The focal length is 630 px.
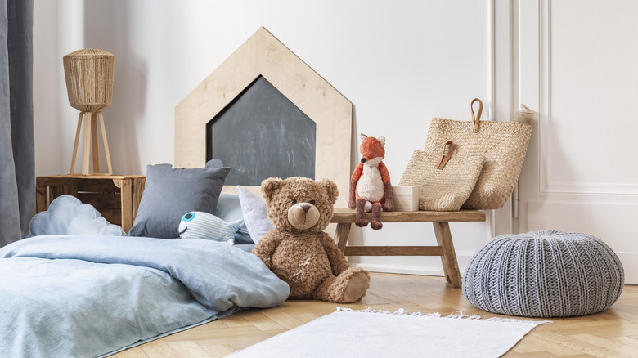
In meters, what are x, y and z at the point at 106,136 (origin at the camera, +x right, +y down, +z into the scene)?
(-1.28, -0.25, 3.80)

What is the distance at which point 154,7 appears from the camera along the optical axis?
12.1 feet

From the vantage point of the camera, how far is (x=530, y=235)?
2.19m

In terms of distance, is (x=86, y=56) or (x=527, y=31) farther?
(x=86, y=56)

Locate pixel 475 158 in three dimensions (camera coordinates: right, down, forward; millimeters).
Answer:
(696, -93, 2793)

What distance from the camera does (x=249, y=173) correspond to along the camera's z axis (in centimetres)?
341

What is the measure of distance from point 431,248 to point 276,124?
1.12 meters

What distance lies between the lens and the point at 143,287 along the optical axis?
6.35 feet

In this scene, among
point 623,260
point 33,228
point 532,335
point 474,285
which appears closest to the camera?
point 532,335

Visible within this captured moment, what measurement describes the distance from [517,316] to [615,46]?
1.41 m

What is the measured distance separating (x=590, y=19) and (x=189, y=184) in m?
1.98

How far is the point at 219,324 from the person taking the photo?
1986 millimetres

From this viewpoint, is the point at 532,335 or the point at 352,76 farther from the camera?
the point at 352,76

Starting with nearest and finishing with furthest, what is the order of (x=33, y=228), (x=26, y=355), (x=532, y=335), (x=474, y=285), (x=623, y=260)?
(x=26, y=355)
(x=532, y=335)
(x=474, y=285)
(x=623, y=260)
(x=33, y=228)

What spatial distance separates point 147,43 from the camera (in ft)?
12.1

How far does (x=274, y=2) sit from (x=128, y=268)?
189 centimetres

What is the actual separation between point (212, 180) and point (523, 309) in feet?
5.13

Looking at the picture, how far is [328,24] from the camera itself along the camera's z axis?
3.26m

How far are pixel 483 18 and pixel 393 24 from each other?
442 millimetres

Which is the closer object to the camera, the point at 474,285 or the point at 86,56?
the point at 474,285

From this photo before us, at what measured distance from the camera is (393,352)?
63.2 inches

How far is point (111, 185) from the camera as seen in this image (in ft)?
11.8

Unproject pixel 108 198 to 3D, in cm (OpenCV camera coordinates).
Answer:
(-121, 11, 360)
